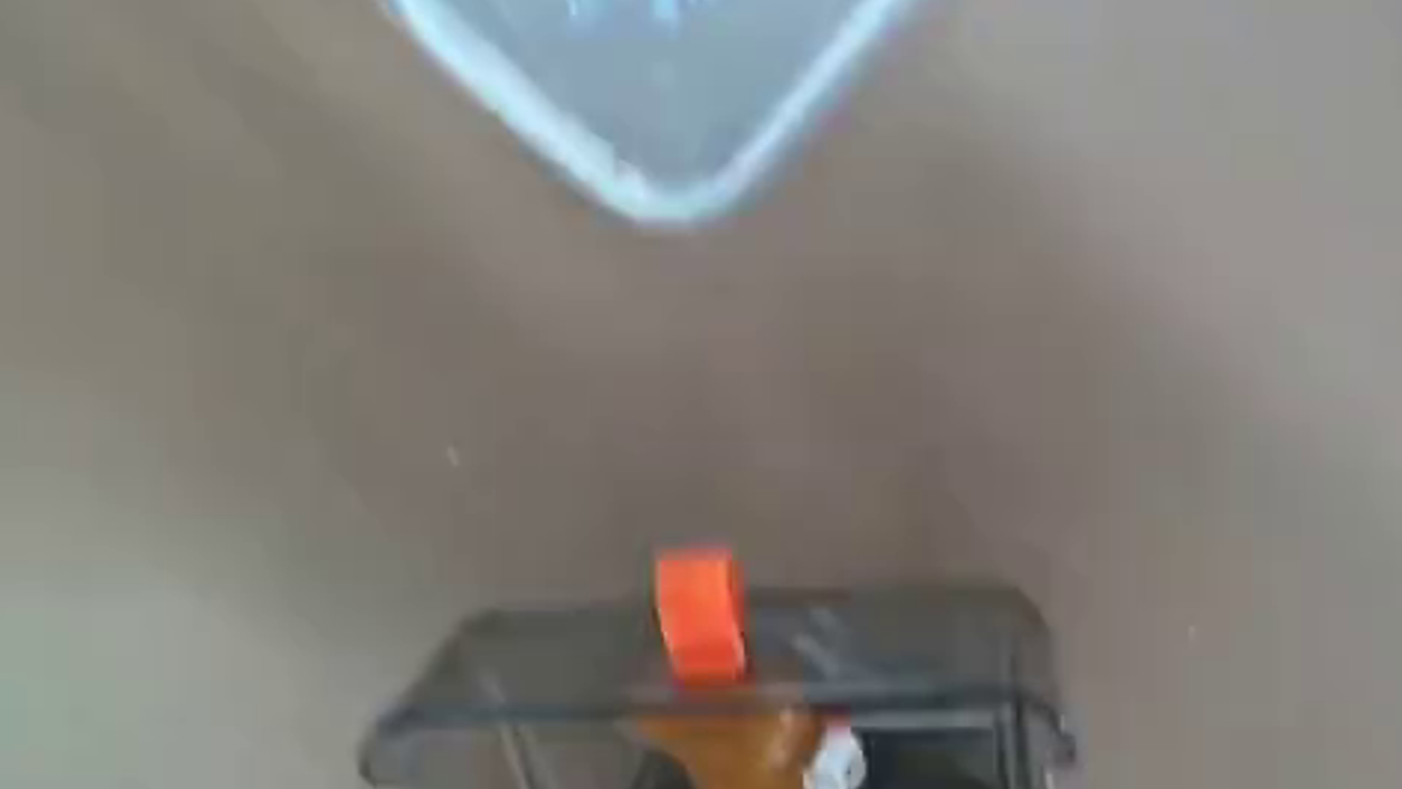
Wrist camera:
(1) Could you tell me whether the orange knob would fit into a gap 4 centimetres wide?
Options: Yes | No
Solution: Yes
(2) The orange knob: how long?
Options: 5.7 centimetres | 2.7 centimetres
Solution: 2.7 centimetres
